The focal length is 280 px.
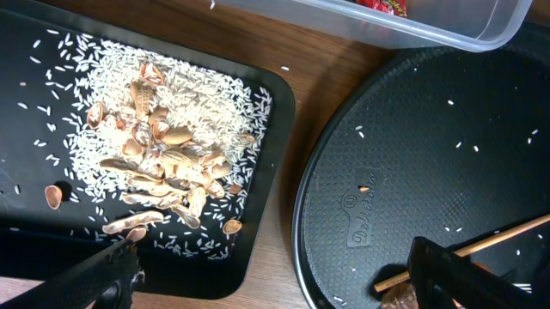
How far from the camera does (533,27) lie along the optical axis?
0.254m

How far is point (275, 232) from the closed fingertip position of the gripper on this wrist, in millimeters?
182

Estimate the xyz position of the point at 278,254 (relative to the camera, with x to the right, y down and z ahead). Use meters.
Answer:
(0.003, 0.100, 0.279)

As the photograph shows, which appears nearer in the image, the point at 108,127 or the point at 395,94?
the point at 108,127

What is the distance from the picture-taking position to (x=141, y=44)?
7.93 inches

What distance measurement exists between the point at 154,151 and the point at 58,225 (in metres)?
0.112

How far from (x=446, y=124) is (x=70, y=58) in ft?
1.059

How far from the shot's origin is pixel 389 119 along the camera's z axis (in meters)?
0.255

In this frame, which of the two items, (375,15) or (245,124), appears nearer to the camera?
(375,15)

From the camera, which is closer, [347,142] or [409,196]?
[347,142]

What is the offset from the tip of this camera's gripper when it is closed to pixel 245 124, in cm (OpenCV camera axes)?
(-2.4, -6.0, 13.9)

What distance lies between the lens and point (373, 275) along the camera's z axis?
299mm

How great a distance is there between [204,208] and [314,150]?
110mm

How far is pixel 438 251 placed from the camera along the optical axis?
8.0 centimetres

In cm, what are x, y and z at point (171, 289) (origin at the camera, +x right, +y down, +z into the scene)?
(-8.5, 11.0, 22.6)

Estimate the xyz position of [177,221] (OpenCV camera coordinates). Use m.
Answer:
(-0.087, 0.058, 0.246)

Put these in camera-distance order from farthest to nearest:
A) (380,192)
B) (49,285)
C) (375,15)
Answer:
(380,192) → (375,15) → (49,285)

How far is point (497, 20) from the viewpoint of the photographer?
148mm

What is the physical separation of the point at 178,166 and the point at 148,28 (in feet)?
0.350

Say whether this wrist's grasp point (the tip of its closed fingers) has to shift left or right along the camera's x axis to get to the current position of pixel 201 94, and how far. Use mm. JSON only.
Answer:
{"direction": "left", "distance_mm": 57}

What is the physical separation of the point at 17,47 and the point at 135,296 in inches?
8.90

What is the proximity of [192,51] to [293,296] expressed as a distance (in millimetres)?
256

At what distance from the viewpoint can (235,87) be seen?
22.5 cm

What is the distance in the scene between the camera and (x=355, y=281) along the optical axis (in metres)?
0.297

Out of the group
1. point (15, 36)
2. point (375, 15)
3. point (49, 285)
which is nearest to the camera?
point (49, 285)

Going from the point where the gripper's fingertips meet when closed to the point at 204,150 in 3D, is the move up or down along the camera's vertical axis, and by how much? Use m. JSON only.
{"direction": "up", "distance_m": 0.037}

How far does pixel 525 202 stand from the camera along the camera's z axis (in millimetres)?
307
